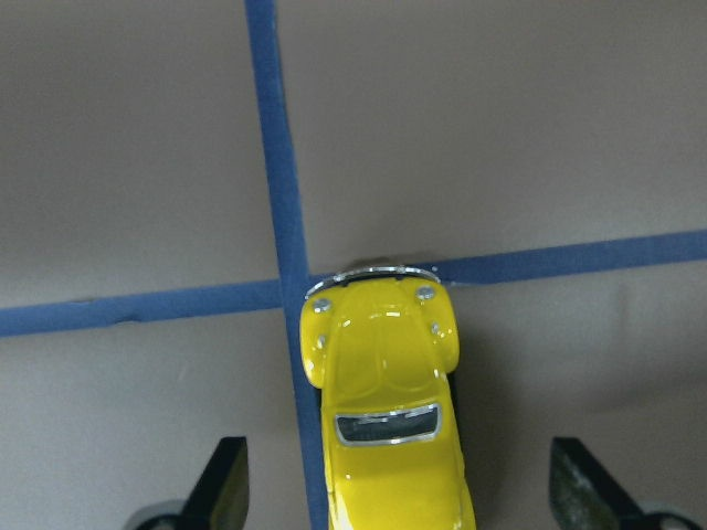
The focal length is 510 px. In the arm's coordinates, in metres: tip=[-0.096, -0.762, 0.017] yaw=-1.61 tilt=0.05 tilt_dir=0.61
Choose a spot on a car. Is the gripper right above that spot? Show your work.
Car: at (379, 339)
Going straight down, the gripper lands at: (396, 450)
Gap right in the picture ≈ -0.005 m
Gap up in the picture ≈ 0.038 m
Picture right, in the arm's axes = (cos(yaw), sin(yaw)) = (cos(-1.61), sin(-1.61)) = (-0.039, -0.999)
Picture up, in the arm's axes = (-sin(yaw), cos(yaw)) = (0.999, -0.039)
Move = gap right × picture right + gap up × picture up = -0.005 × (-0.039, -0.999) + 0.038 × (0.999, -0.039) = (0.038, 0.004) m
New position = tip + move = (-0.096, -0.762) + (0.038, 0.004) = (-0.058, -0.758) m
Length of the move = √(0.038² + 0.004²) = 0.038 m
Lined up (within 0.02 m)? 0.038 ≥ 0.02, so no
